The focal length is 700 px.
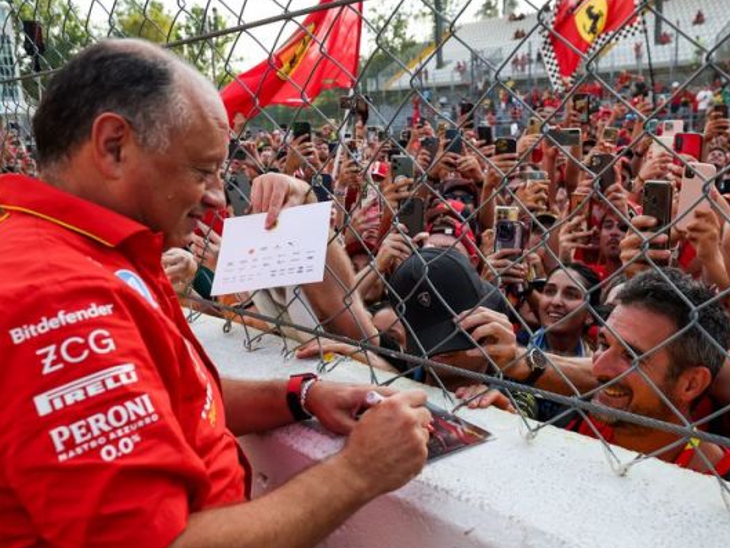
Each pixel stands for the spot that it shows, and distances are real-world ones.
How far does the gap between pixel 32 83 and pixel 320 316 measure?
1.93m

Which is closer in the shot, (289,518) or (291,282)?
(289,518)

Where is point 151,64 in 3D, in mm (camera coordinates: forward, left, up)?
(1200, 356, 351)

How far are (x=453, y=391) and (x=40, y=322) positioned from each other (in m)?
1.11

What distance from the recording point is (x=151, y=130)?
1.17 metres

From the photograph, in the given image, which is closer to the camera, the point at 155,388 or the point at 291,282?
the point at 155,388

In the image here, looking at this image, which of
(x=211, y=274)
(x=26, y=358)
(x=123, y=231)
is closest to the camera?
(x=26, y=358)

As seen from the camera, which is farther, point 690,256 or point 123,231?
point 690,256

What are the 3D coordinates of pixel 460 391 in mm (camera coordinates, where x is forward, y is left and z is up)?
(1651, -227, -278)

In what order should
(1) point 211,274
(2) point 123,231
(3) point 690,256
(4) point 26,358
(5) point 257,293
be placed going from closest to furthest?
1. (4) point 26,358
2. (2) point 123,231
3. (5) point 257,293
4. (3) point 690,256
5. (1) point 211,274

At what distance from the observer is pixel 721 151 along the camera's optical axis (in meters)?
5.77

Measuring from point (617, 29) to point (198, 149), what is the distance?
2.31 ft

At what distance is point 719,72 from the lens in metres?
0.91

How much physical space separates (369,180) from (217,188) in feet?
1.31

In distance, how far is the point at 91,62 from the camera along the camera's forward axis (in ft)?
3.98

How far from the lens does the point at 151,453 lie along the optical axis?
892 millimetres

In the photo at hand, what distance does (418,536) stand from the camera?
3.88ft

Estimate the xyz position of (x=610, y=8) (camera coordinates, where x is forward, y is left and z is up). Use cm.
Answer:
(230, -82, 89)

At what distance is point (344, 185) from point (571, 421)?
64.1 inches

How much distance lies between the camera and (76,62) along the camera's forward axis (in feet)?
4.06

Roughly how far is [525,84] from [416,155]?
14.5 metres

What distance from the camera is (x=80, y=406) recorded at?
0.88 m

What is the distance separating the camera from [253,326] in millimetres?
2071
